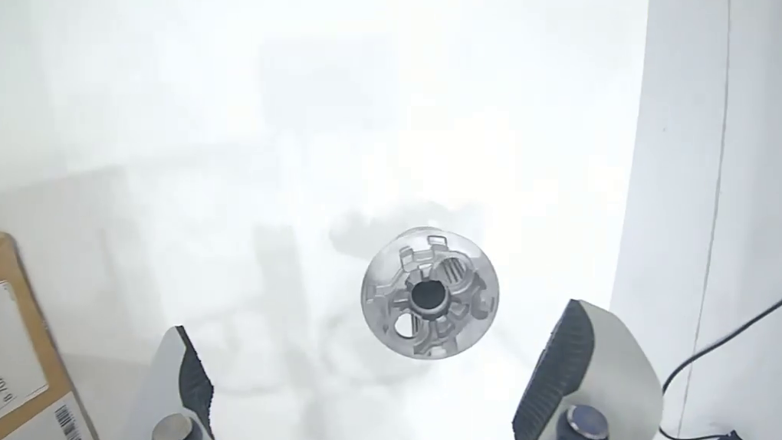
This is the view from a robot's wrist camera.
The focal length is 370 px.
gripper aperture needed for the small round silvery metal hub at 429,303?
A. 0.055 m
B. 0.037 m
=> A.
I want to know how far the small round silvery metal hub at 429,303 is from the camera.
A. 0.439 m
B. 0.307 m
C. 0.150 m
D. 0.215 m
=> C.
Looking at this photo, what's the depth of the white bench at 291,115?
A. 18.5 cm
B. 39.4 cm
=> A.
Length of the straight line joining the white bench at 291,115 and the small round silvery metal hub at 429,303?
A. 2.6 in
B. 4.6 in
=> B.
